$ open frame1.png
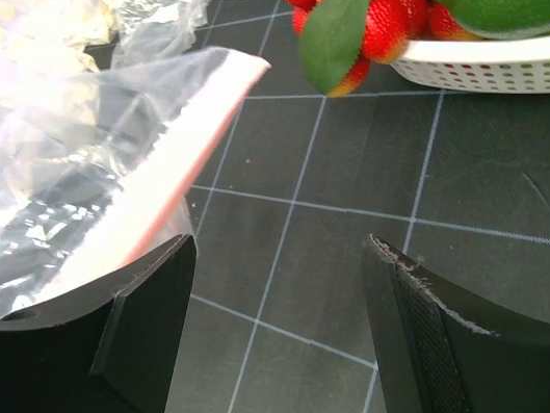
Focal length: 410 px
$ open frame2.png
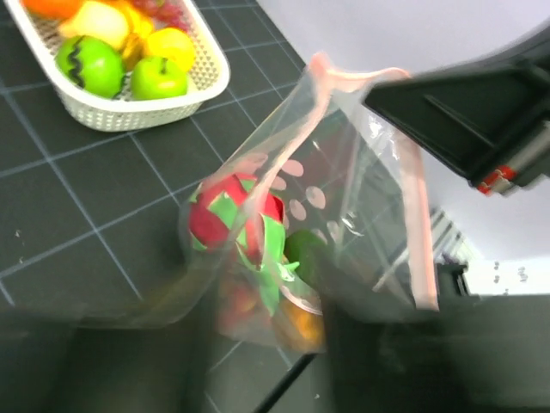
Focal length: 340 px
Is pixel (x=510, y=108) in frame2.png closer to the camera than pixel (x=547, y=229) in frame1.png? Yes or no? Yes
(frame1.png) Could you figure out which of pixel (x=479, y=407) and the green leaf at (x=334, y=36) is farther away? The green leaf at (x=334, y=36)
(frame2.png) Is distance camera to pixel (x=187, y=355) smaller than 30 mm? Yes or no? No
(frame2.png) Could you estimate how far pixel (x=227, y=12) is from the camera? 703 mm
